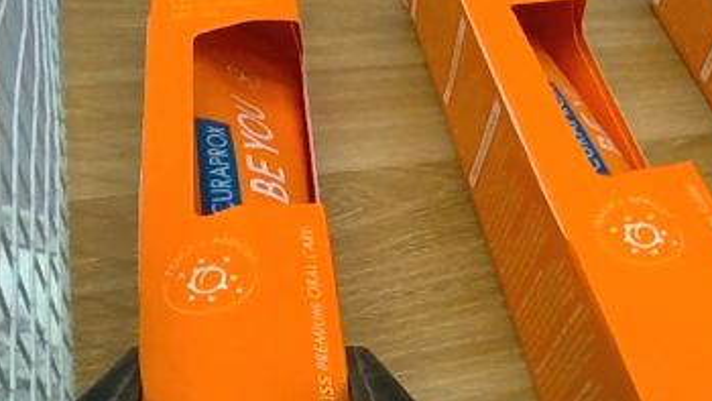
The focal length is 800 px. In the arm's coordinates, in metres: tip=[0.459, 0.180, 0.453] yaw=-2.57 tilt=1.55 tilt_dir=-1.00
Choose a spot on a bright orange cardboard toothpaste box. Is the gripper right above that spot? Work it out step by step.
Bright orange cardboard toothpaste box: pixel (234, 237)
Spot straight below the gripper: (251, 366)
Gap right in the image ≈ -0.004 m
Gap up in the image ≈ 0.011 m
Image right, in the arm's axes = (cos(yaw), sin(yaw)) = (cos(-2.57), sin(-2.57)) = (-0.841, -0.541)
Image up, in the arm's axes = (-sin(yaw), cos(yaw)) = (0.541, -0.841)
Move = gap right · image right + gap up · image up = -0.004 · (-0.841, -0.541) + 0.011 · (0.541, -0.841) = (0.009, -0.007) m
Goal = tip + move = (0.459, 0.180) + (0.009, -0.007) = (0.468, 0.173) m
Length of the move = √(0.009² + (-0.007)²) = 0.011 m
Lined up (within 0.02 m)? 0.011 < 0.02, so yes
